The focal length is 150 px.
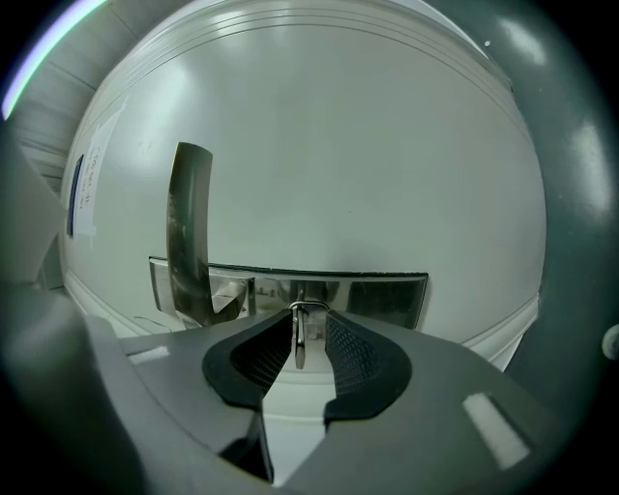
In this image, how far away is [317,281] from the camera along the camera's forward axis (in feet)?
0.40

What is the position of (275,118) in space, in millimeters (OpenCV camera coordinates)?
(-32, -119, 113)

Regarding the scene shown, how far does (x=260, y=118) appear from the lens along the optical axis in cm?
11.2

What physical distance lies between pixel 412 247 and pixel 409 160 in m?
0.09

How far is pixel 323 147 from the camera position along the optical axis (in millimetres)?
115

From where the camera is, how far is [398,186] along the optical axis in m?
0.12

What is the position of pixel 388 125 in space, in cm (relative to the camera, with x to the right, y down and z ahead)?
(8.0, -12.0, 11.4)

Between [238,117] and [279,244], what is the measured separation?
13.6 centimetres

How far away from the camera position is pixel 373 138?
0.377ft

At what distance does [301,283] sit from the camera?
0.403ft

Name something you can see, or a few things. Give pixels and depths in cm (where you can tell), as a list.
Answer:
- lever handle (189, 233)
- steel lock plate (387, 297): 12.3 cm
- small metal key (301, 335)

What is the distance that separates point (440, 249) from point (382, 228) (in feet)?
0.25

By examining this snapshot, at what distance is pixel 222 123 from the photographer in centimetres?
11.2

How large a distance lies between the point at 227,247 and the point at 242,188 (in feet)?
0.18

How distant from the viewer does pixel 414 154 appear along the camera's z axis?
0.12 metres
